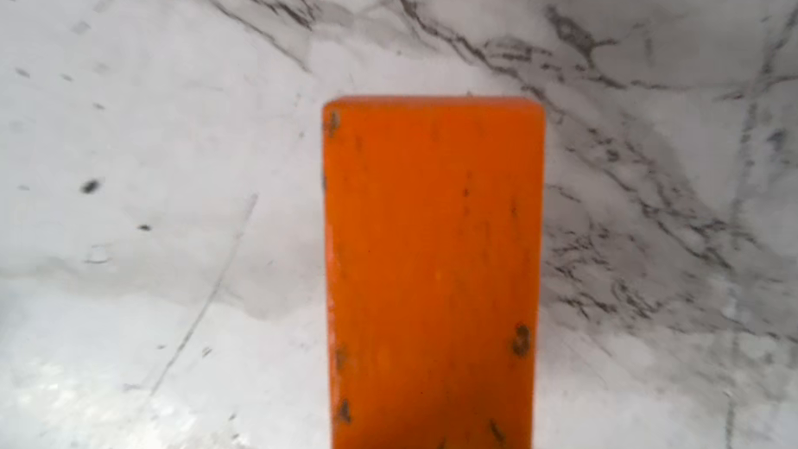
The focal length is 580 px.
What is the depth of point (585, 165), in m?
0.133
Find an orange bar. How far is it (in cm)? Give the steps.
Pixel: (430, 162)
Endpoints: (331, 402), (532, 402)
Size in the image = 532 − 331 = 201 px
Real size ≈ 2.7 cm
Depth = focal length × real size / size in the image = 580 × 2.7 / 201 = 7.8 cm
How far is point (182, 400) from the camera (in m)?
0.141
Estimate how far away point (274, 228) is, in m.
0.136
